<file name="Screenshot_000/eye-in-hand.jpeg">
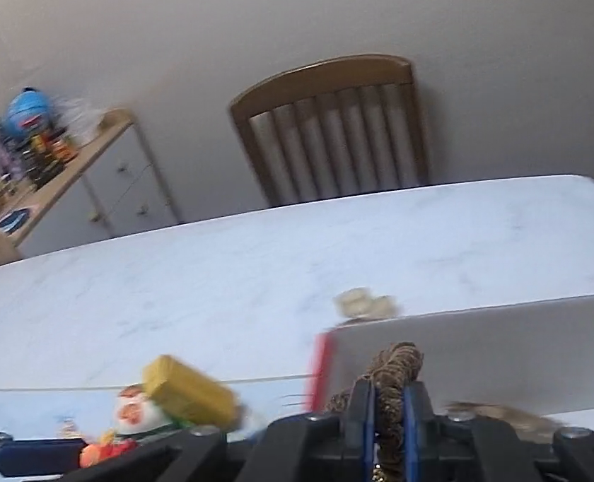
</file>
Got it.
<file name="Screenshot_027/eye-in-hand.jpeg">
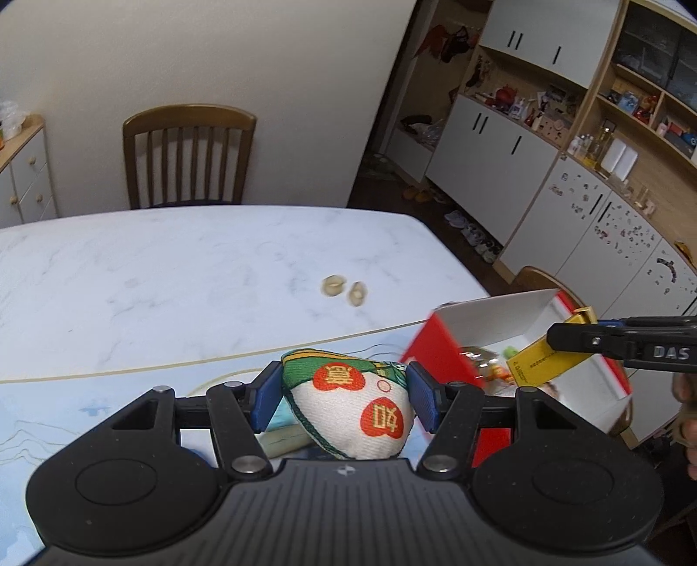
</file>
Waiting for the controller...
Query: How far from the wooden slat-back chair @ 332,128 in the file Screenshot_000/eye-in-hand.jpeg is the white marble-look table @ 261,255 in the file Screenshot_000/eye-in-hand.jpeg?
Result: Roughly 74 cm.
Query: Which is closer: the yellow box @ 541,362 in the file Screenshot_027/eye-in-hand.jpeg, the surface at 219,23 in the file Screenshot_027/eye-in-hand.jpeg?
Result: The yellow box @ 541,362 in the file Screenshot_027/eye-in-hand.jpeg, by the look of it.
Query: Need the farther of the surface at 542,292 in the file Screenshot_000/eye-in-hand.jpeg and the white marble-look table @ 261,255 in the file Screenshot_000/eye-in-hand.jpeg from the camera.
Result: The white marble-look table @ 261,255 in the file Screenshot_000/eye-in-hand.jpeg is the farther one.
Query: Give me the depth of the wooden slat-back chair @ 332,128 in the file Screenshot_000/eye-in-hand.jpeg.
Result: The wooden slat-back chair @ 332,128 in the file Screenshot_000/eye-in-hand.jpeg sits about 131 cm away.
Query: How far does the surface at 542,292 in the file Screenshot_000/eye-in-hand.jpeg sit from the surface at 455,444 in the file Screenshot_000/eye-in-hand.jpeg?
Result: Somewhere around 40 cm.
